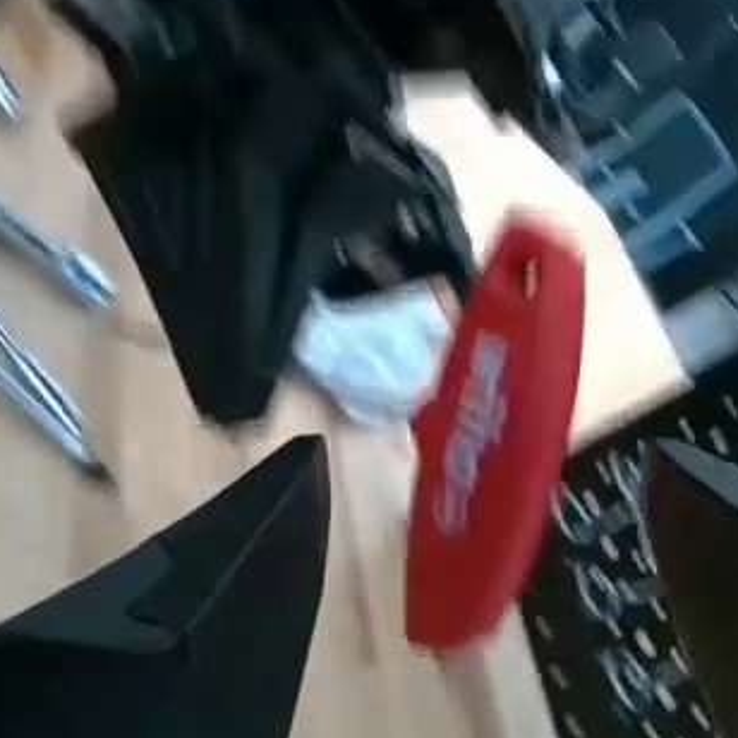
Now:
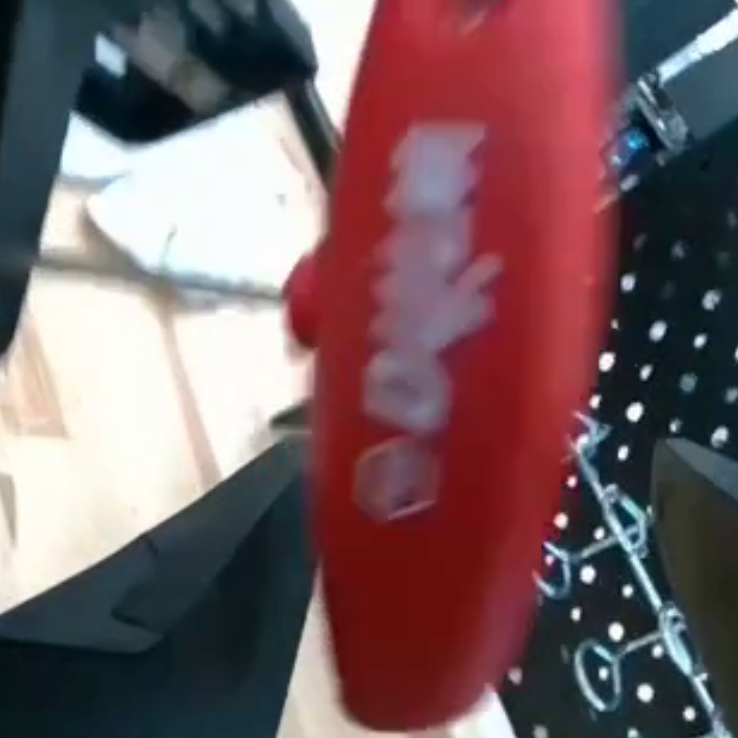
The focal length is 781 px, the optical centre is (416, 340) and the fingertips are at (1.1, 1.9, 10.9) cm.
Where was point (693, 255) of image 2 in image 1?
out of view
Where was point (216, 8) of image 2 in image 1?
[413, 223]
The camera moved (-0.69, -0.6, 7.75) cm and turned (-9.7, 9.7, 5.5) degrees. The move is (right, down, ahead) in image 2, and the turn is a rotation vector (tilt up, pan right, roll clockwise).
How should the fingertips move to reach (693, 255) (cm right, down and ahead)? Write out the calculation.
Same point in image 1: out of view, so can't triangulate
Estimated depth ≈ 33.2 cm
Right of the camera = (x − centre x) × depth / focal length = (693 − 416) × 33.2 / 781 = 11.8 cm
Down from the camera = (y − centre y) × depth / focal length = (255 − 340) × 33.2 / 781 = -3.6 cm
Offset = (right, down, depth) − fingertips = (11.8, -3.6, 33.2) − (1.1, 1.9, 10.9) = (10.7, -5.5, 22.3) cm
Between the fingers? no
